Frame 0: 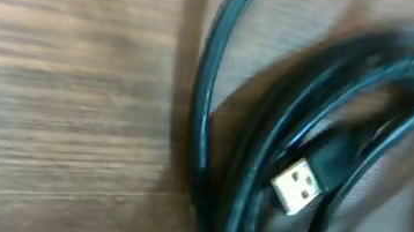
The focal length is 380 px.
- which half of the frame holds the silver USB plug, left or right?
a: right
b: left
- a
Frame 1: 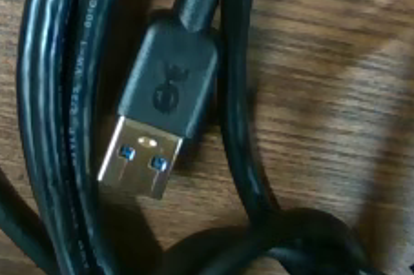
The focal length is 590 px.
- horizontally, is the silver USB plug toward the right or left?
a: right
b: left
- b
